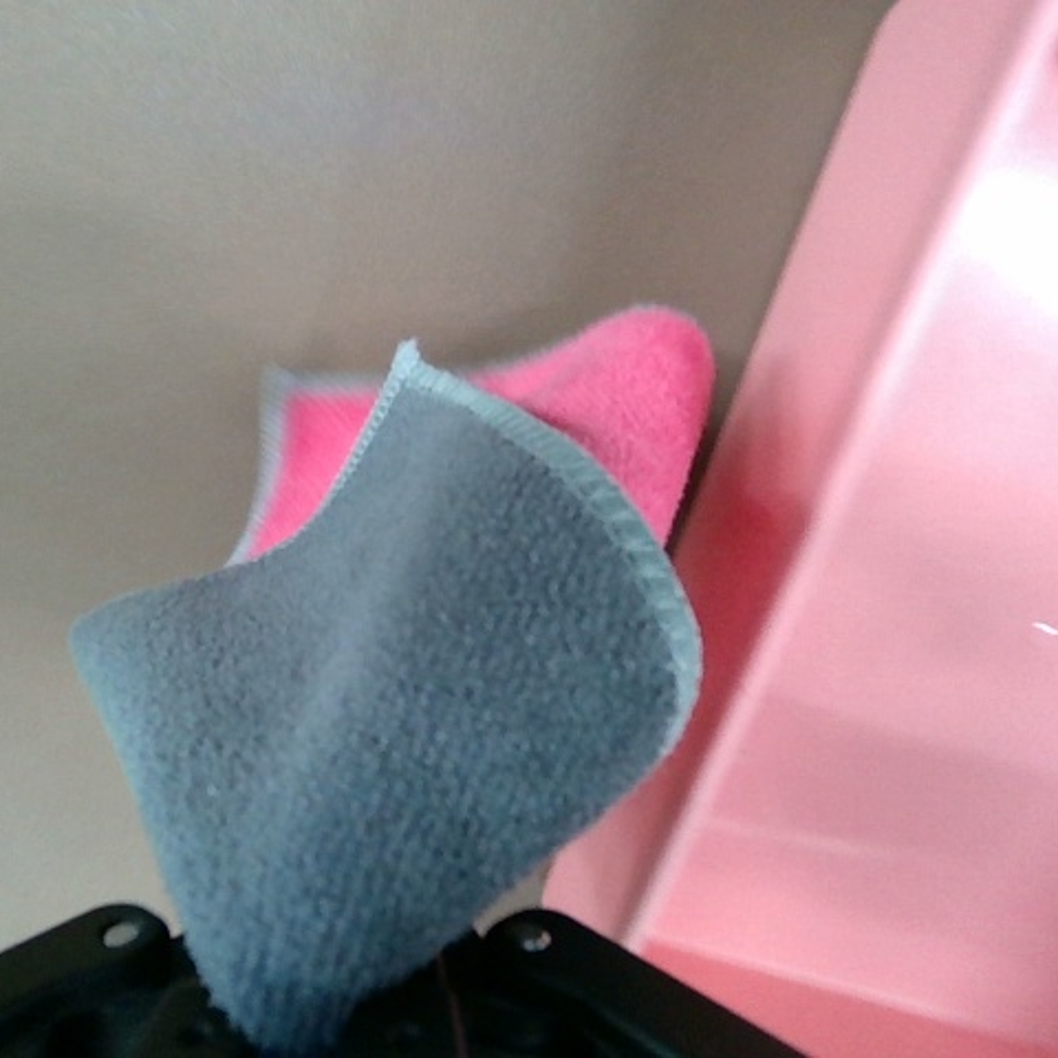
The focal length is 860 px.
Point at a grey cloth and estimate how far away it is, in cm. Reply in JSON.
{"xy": [371, 717], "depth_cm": 10.5}
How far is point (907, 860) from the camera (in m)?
0.29
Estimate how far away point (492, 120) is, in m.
0.22
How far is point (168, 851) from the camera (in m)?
0.10
